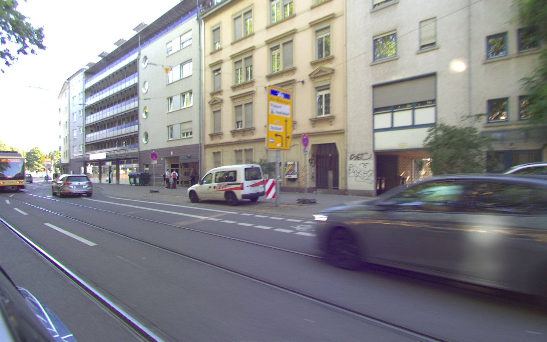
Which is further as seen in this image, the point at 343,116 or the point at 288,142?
the point at 343,116

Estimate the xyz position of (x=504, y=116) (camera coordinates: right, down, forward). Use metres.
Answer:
(9.49, -2.11, 11.48)

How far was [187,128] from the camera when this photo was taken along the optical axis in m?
26.4

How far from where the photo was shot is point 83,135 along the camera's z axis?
4528cm

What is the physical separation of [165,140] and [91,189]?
37.9ft

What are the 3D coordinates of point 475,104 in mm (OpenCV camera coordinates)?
(8714, -2689, 12023)

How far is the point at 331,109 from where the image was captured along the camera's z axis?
66.6ft

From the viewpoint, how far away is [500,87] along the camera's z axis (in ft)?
37.8

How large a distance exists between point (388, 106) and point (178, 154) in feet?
64.1

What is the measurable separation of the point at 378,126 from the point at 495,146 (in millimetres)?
5402

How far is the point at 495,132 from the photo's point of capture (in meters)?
11.5

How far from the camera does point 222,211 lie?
10.6m

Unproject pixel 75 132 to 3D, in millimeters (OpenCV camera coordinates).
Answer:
(-33031, -6146, 48402)

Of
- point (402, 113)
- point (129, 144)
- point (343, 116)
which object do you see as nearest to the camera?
point (402, 113)

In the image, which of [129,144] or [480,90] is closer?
[480,90]

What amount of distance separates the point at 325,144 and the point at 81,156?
39.6 m

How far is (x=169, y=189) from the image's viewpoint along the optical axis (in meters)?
22.9

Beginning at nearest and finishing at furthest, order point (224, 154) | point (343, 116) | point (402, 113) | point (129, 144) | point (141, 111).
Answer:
1. point (402, 113)
2. point (343, 116)
3. point (224, 154)
4. point (141, 111)
5. point (129, 144)

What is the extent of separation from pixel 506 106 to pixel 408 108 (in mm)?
4218

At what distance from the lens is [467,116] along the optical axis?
481 inches

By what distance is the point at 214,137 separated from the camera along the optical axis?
23743mm

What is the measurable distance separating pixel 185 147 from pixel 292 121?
16.7 metres
